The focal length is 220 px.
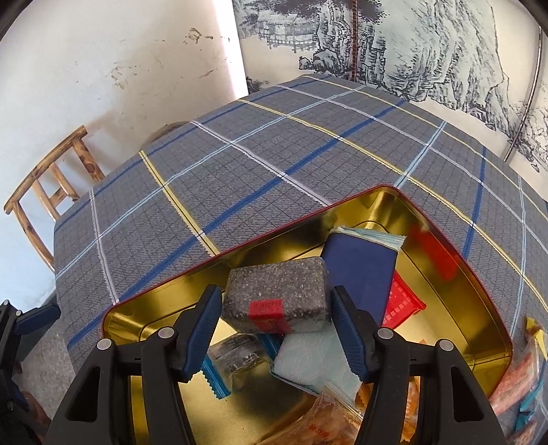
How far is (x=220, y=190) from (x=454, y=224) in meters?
0.259

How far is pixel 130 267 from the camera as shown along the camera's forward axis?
0.602ft

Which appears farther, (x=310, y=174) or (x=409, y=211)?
(x=310, y=174)

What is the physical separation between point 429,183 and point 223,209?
24.1 centimetres

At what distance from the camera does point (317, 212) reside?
142 millimetres

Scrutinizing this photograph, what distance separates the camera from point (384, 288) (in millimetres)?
125

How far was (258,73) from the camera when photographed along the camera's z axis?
75.1cm

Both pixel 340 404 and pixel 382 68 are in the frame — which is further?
pixel 382 68

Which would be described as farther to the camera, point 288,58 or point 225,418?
point 288,58

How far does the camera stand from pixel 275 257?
15.2cm

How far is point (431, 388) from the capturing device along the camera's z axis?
0.045 metres

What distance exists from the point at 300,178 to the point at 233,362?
18.8cm

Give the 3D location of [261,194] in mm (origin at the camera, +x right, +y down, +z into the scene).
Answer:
(-13, -28, 226)

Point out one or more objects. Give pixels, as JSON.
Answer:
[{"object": "tin", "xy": [491, 311]}]

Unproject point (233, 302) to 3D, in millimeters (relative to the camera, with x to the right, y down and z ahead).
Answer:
(-20, 40, 105)

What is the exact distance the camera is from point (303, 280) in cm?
10.4

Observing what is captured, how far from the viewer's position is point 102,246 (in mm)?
202

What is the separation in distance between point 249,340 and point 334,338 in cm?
5.1
